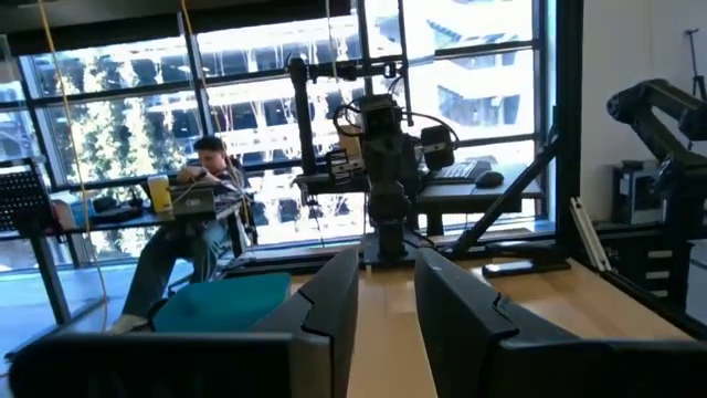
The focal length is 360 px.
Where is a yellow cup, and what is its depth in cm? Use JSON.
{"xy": [158, 181], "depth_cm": 214.2}
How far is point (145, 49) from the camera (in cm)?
328.2
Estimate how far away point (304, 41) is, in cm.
326.0
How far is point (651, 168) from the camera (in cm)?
309.6
